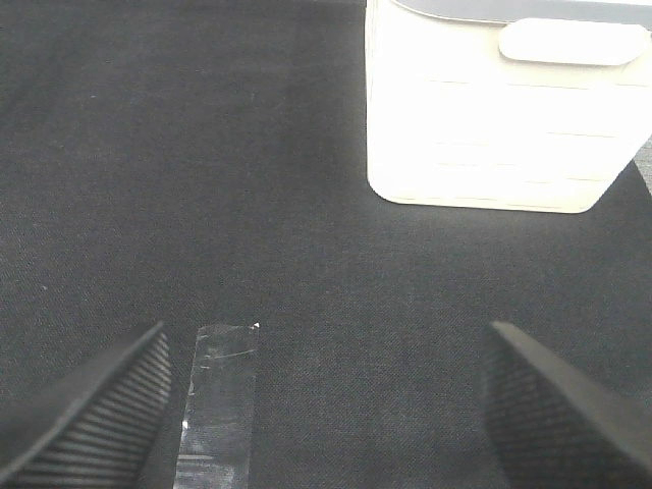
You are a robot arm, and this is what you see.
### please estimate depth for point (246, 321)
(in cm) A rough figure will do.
39 centimeters

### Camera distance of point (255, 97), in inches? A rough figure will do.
22 inches

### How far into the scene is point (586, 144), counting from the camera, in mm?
407 millimeters

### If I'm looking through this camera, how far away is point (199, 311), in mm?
393 millimeters

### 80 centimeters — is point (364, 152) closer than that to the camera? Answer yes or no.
yes

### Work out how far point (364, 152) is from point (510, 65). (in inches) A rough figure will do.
7 inches

